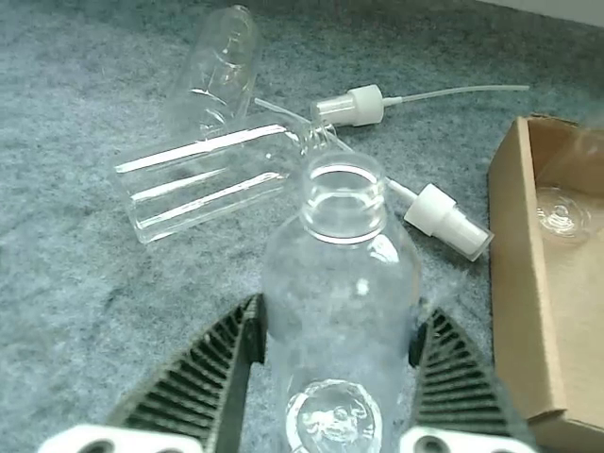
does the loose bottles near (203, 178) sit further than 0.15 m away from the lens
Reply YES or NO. YES
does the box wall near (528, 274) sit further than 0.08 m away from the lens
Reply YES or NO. YES
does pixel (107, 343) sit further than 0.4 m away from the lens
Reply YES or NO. NO
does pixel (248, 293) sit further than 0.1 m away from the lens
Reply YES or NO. YES
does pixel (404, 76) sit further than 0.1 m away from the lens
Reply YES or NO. YES
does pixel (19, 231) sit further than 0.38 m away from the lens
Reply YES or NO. NO
